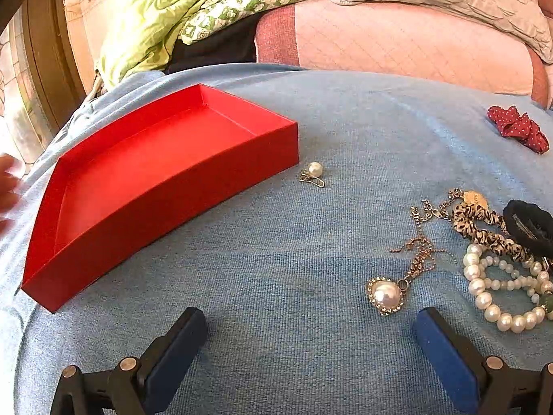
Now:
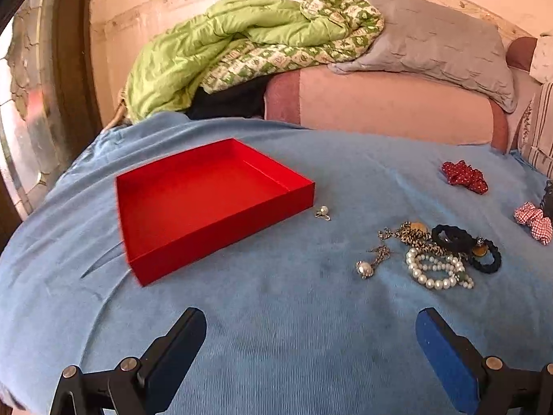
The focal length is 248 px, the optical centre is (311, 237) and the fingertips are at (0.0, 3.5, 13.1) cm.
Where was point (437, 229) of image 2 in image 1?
[510, 208]
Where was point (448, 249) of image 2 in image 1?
[531, 248]
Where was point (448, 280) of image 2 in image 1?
[533, 312]
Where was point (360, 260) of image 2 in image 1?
[378, 275]
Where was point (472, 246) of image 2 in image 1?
out of view
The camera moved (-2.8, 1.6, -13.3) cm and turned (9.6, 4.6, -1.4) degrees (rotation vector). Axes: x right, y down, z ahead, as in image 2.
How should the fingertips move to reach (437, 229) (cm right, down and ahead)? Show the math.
Same point in image 1: (510, 208)
Lens distortion: too large to triangulate
Depth ~ 27.1 cm
Right of the camera ~ 15.2 cm
Down from the camera ~ -1.0 cm
Offset = (right, down, depth) - fingertips = (15.2, -1.0, 27.1) - (0.0, 3.5, 13.1) = (15.2, -4.5, 14.0) cm
Between the fingers? no
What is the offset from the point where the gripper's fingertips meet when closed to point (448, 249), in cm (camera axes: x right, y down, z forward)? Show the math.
Same point in image 1: (531, 248)
Lens distortion: too large to triangulate
Depth ~ 23.9 cm
Right of the camera ~ 14.8 cm
Down from the camera ~ 1.2 cm
Offset = (right, down, depth) - fingertips = (14.8, 1.2, 23.9) - (0.0, 3.5, 13.1) = (14.8, -2.3, 10.8) cm
Between the fingers? no
